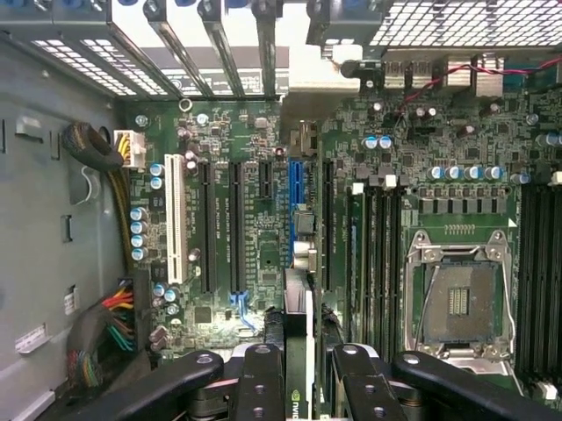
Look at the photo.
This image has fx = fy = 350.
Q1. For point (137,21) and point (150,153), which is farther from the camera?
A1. Point (150,153).

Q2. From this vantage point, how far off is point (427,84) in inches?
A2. Roughly 8.0 in.

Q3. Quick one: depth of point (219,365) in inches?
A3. Roughly 3.8 in.

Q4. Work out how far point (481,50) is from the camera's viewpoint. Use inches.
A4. Roughly 8.0 in.

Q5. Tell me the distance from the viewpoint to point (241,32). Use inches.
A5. Roughly 5.5 in.

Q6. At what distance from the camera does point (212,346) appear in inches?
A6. Roughly 9.7 in.

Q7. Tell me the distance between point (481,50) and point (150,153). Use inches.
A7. Roughly 8.6 in.

